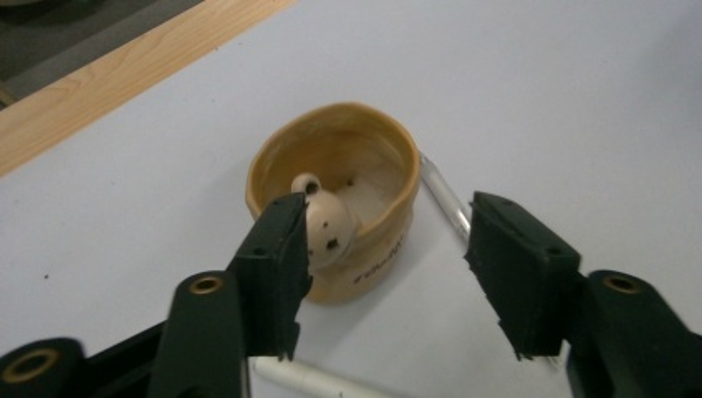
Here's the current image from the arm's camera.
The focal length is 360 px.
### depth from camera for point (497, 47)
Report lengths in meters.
approx. 0.295 m

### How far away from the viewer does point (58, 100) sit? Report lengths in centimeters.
approx. 31.4 cm

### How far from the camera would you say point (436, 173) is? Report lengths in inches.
approx. 9.1 in

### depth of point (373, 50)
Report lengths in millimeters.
approx. 298 mm

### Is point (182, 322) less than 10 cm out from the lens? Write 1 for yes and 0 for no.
1

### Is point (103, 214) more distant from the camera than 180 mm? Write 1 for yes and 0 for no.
1

